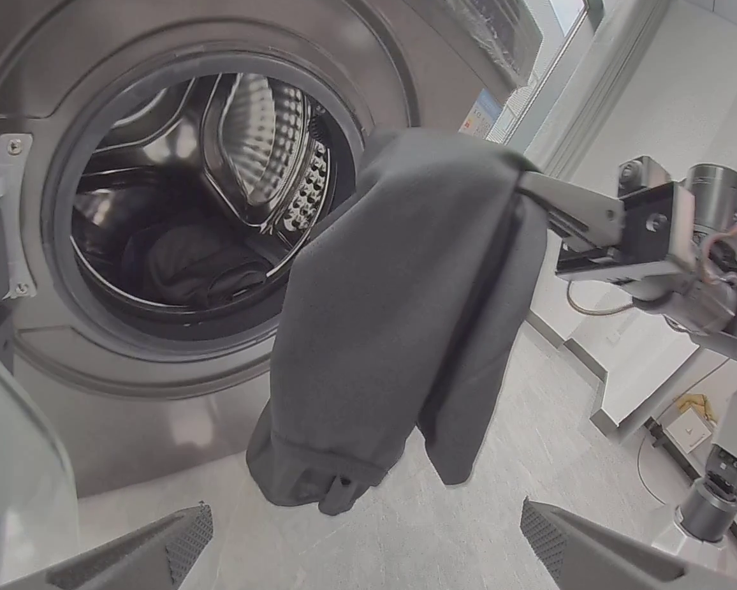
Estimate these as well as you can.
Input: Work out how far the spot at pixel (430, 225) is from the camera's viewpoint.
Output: Close to 156 mm.
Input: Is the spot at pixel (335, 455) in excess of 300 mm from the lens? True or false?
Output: false
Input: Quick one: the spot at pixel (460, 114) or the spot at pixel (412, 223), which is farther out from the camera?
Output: The spot at pixel (460, 114) is farther.
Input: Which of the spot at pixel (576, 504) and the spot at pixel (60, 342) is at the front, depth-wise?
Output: The spot at pixel (60, 342) sits closer.
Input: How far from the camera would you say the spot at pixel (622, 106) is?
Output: 1793 mm, roughly.
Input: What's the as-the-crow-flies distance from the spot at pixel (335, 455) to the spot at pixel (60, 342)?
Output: Around 281 mm.
